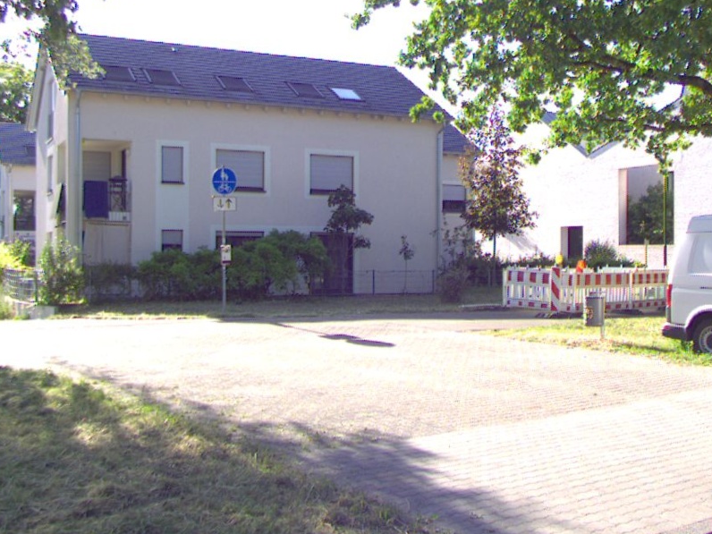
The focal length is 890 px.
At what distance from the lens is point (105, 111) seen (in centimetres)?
3015

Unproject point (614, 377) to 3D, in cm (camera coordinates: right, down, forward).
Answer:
(309, 127, 1063)

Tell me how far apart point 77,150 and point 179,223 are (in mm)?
4192

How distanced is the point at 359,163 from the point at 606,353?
22763mm

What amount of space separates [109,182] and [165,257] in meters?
5.93

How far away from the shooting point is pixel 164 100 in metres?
31.0

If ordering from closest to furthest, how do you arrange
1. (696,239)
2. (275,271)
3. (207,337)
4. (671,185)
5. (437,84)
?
(696,239) → (207,337) → (437,84) → (275,271) → (671,185)

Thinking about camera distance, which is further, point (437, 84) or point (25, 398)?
point (437, 84)

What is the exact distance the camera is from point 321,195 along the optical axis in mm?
33698

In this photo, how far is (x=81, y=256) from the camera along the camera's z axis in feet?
98.1

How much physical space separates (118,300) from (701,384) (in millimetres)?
21257

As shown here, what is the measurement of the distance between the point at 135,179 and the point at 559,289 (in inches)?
632

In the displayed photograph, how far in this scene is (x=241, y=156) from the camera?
1276 inches

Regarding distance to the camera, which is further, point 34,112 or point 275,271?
point 34,112

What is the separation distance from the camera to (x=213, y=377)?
33.9 ft

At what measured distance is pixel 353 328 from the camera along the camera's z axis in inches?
641

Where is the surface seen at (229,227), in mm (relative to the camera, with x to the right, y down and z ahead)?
(-4594, -1390, 32169)

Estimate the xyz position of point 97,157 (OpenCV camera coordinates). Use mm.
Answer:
(-9555, -3888, 32808)

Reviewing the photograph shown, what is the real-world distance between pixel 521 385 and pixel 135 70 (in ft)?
82.5

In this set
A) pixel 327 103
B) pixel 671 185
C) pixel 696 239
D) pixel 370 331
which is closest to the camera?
pixel 696 239

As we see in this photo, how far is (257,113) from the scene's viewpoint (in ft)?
107

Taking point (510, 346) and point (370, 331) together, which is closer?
point (510, 346)

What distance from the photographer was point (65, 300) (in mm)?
27552
